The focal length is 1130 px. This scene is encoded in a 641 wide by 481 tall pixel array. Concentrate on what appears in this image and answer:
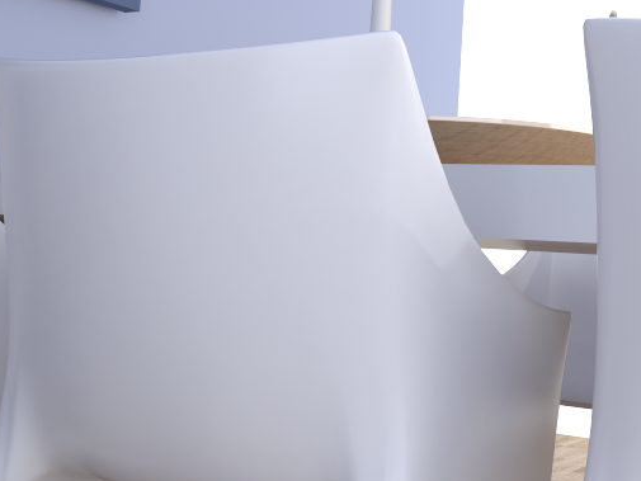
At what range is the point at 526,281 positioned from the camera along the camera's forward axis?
2175mm

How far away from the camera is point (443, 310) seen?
87 cm

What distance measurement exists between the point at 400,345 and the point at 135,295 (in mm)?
215

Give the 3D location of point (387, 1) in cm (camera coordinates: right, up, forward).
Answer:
(7, 26, 123)

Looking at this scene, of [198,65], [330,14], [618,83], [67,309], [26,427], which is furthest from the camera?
[330,14]

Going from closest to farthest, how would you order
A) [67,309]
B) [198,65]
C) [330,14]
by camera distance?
1. [198,65]
2. [67,309]
3. [330,14]

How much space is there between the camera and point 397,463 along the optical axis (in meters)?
0.84

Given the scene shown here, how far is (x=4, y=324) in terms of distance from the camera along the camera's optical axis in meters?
1.24

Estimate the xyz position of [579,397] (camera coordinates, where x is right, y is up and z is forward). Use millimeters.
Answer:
(452, -275, 1961)

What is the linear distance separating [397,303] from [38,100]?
0.35m

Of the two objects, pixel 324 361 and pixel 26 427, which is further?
pixel 26 427

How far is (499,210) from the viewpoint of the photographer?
101 cm

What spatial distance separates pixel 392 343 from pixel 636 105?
10.1 inches

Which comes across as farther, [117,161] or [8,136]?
[8,136]

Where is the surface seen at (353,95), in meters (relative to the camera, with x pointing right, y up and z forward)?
(0.02, 0.10, 0.81)

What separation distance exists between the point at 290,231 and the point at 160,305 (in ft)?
0.41

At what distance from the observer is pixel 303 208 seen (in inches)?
32.5

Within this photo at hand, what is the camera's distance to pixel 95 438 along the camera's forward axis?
0.97 meters

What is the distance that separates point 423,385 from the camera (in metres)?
0.85

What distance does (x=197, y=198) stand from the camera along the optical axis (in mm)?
848

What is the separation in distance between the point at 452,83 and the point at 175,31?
1.65 m

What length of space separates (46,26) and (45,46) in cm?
5
